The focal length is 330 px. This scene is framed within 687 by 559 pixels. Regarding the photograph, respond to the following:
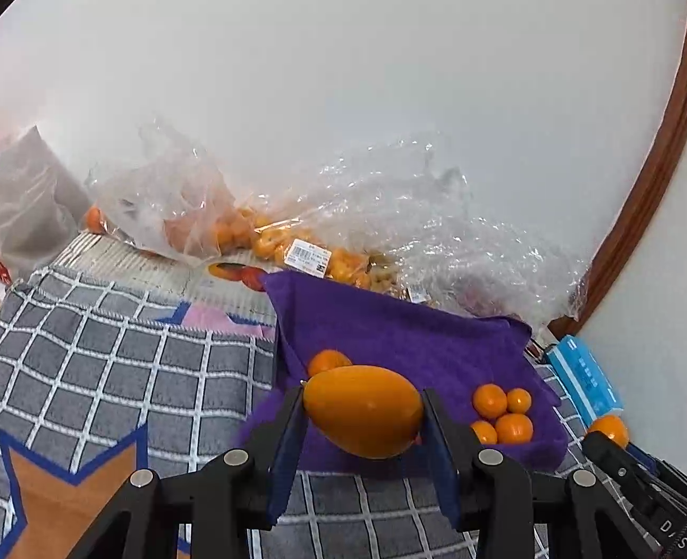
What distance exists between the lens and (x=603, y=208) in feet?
1.771

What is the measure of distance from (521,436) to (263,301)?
0.309 m

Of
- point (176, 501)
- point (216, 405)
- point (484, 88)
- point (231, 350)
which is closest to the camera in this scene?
point (176, 501)

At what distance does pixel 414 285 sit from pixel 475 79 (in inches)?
13.23

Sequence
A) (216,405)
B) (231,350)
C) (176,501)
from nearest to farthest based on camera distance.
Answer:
(176,501) → (216,405) → (231,350)

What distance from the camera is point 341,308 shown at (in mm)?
365

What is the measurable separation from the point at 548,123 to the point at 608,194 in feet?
0.828

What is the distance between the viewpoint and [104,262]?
0.298 meters

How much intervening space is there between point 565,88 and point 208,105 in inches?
22.85

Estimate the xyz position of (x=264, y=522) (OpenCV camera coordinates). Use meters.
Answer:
(-0.019, 0.056, 0.059)

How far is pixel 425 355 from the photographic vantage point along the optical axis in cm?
37.1

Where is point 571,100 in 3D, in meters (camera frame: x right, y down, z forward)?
(0.401, -0.340, 0.415)

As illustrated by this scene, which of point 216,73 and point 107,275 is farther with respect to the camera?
point 216,73

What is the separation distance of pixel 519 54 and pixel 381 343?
50.1cm

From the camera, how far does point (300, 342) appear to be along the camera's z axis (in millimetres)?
314

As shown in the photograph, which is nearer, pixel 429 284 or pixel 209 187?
pixel 209 187

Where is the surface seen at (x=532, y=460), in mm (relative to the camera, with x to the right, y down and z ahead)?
(193, 182, 253)

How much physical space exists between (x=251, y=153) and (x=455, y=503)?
0.464m

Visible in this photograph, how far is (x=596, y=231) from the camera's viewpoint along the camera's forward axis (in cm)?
56.9

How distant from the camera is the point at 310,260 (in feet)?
1.363

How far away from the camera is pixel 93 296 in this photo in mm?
248

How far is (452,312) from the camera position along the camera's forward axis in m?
0.448

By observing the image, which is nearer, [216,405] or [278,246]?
[216,405]
